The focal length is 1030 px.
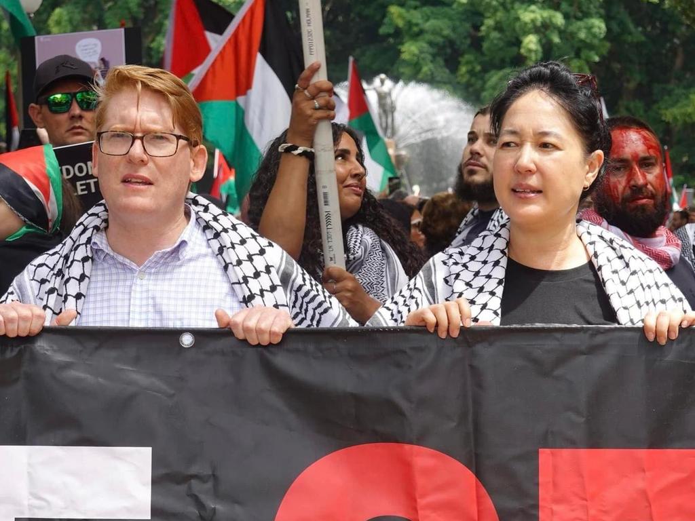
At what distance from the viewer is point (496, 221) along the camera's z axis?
2.98 meters

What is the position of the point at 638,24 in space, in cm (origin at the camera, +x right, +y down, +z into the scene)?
(670, -545, 2375)

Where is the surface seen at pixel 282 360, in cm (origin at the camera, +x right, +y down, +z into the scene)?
(-15, 24, 244)

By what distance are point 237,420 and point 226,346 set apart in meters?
0.18

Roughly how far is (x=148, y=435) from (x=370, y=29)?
2564 cm

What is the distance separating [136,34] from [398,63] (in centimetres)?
1925

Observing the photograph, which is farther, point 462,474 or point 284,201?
point 284,201

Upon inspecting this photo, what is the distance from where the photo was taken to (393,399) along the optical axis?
95.0 inches

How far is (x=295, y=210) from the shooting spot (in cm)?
351

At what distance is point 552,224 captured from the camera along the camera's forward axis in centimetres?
274

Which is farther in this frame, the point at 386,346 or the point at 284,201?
the point at 284,201

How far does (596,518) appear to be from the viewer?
93.0 inches

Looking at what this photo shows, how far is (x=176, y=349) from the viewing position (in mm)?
2457

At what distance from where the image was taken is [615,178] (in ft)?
13.3

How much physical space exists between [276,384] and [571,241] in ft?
3.06

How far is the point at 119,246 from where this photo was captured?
2.78m

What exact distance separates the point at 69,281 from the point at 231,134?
205 cm

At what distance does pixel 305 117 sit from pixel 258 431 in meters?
1.46

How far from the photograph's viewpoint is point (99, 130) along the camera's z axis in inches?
108

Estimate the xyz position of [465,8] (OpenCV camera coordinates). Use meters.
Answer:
(2.80, -5.96, 24.39)

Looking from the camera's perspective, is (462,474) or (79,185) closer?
(462,474)

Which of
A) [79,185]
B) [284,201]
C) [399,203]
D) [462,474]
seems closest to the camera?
[462,474]

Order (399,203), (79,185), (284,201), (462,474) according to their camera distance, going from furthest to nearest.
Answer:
1. (399,203)
2. (79,185)
3. (284,201)
4. (462,474)
